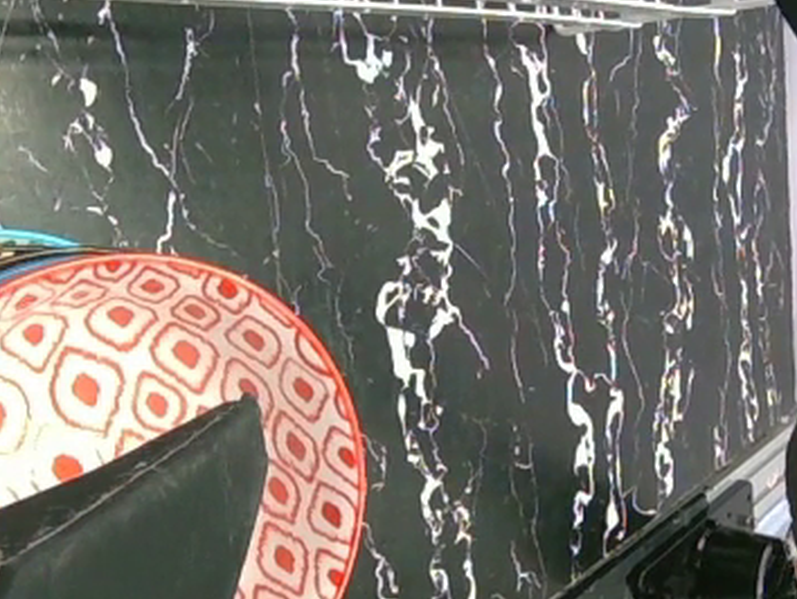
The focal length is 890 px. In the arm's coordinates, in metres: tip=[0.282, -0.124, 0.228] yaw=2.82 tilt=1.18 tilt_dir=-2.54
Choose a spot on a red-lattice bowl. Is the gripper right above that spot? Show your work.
Red-lattice bowl: at (75, 363)
Where the gripper would land: (99, 363)
Gap right in the image ~ -0.005 m
Gap up in the image ~ 0.000 m
Image right, in the arm's axes = (cos(yaw), sin(yaw)) = (cos(2.82), sin(2.82)) = (-0.949, 0.316)
Image up, in the arm's axes = (-sin(yaw), cos(yaw)) = (-0.316, -0.949)
Move = gap right * image right + gap up * image up = -0.005 * (-0.949, 0.316) + 0.000 * (-0.316, -0.949) = (0.005, -0.002) m
Goal = tip + move = (0.282, -0.124) + (0.005, -0.002) = (0.287, -0.126) m
Distance to move = sqrt(0.005**2 + (-0.002)**2) = 0.005 m
Lined up (within 0.02 m)? 0.005 < 0.02, so yes
